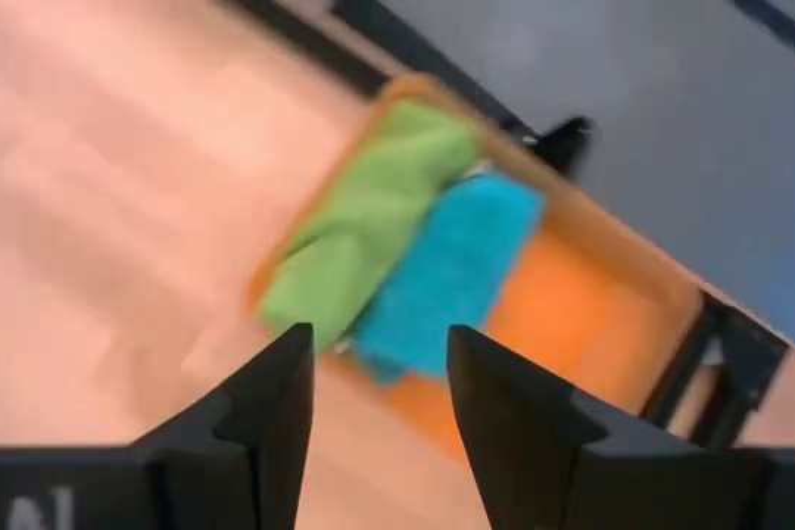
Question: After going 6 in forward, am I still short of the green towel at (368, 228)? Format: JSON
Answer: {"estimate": true}

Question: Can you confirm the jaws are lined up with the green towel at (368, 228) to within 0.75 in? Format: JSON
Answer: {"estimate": false}

